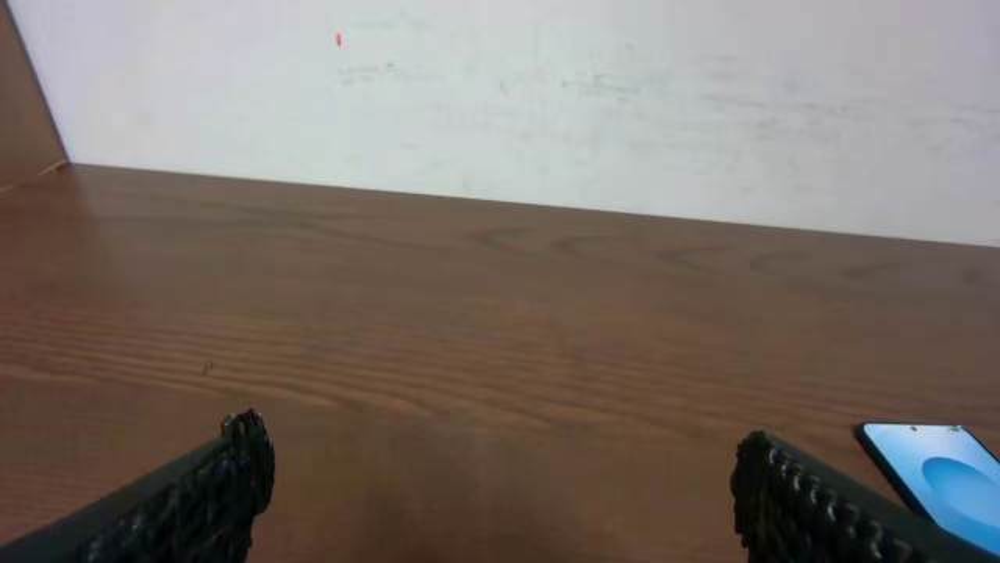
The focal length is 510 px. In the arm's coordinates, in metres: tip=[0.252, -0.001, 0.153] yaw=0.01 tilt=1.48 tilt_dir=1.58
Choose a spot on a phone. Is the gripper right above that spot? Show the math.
Phone: at (939, 468)
Going straight down, the gripper lands: below the image
Error right in the image ≈ 0.275 m
Error up in the image ≈ 0.138 m
Image right, in the arm's axes = (cos(yaw), sin(yaw)) = (cos(0.01), sin(0.01)) = (1.000, 0.010)
Image up, in the arm's axes = (-sin(yaw), cos(yaw)) = (-0.010, 1.000)
Move = error right × image right + error up × image up = 0.275 × (1.000, 0.010) + 0.138 × (-0.010, 1.000) = (0.274, 0.141) m
Goal = tip + move = (0.252, -0.001) + (0.274, 0.141) = (0.526, 0.140) m
Length of the move = √(0.274² + 0.141²) = 0.308 m
Lined up (within 0.02 m)? 0.308 ≥ 0.02, so no
